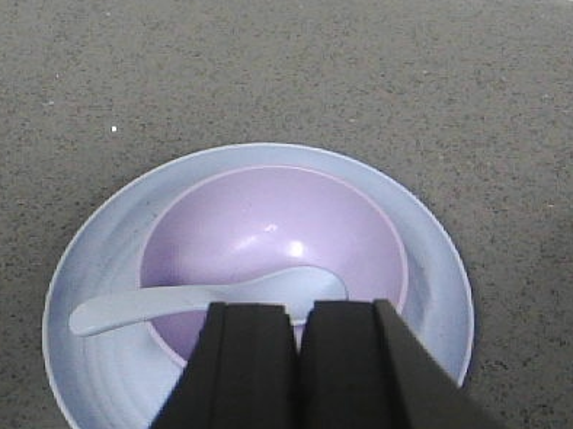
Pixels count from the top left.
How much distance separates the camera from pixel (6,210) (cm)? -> 46
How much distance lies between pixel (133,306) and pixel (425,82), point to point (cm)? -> 31
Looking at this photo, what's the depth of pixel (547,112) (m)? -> 0.52
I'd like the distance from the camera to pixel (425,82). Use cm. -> 54
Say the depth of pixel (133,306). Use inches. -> 13
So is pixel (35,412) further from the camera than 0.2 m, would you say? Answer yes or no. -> Yes.
